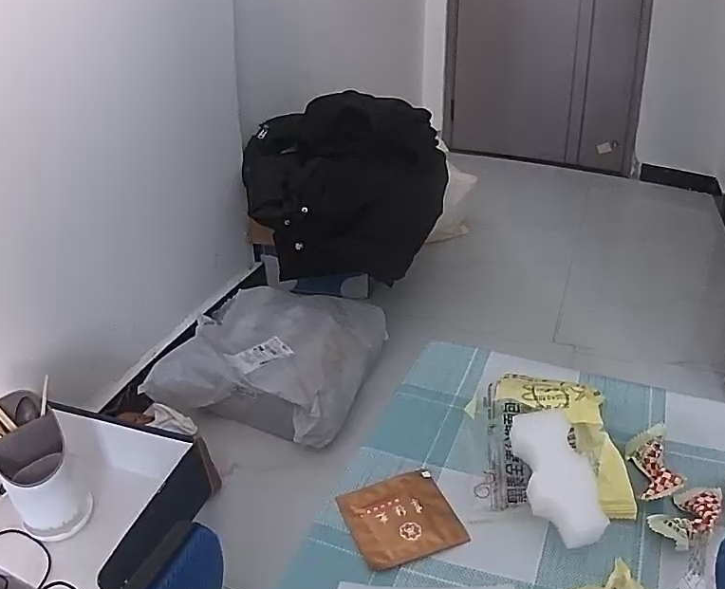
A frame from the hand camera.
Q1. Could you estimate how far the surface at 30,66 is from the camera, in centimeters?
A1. 73.2 centimeters.

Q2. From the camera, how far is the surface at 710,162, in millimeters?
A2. 2124 millimeters.

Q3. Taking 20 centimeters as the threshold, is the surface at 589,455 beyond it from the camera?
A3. Yes.

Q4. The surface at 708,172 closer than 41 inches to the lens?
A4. No.

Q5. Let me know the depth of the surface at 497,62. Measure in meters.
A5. 2.340 meters.

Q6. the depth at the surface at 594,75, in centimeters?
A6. 219.0 centimeters.

